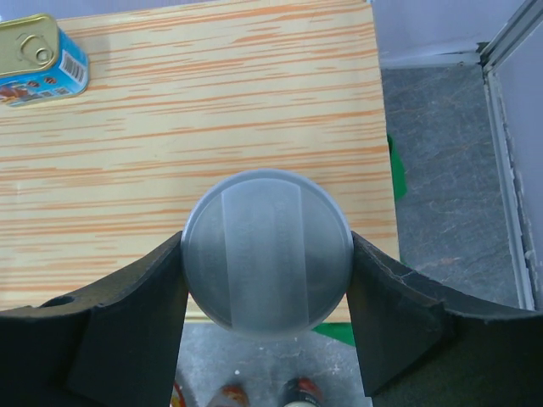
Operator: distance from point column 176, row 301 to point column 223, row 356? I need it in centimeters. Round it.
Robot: Estimated: 49 centimeters.
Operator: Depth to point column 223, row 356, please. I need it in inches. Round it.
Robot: 22 inches from the camera.
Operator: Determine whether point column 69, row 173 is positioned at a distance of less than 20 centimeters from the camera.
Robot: No.
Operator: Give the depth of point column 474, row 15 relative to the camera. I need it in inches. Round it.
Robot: It's 22 inches away.
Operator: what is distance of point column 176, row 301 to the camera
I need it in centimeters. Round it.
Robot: It's 12 centimeters away.
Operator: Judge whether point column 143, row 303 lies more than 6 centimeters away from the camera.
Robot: Yes.
